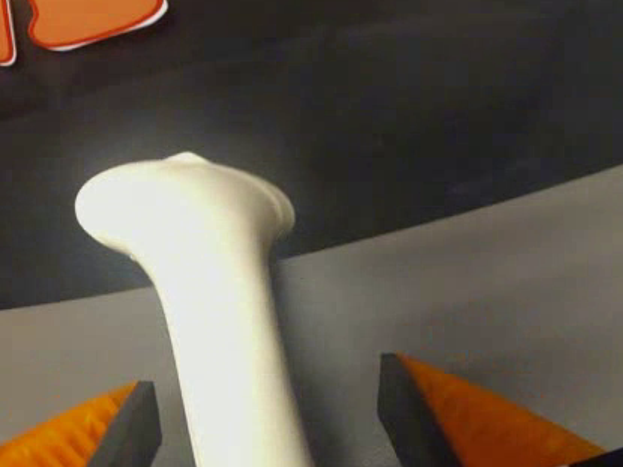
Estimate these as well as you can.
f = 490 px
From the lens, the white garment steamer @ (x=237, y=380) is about 15.9cm away.
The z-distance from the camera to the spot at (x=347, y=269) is 22.5cm.
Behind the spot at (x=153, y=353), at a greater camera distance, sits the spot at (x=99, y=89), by 27.2cm.
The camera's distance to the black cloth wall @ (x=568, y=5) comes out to 45.2cm.
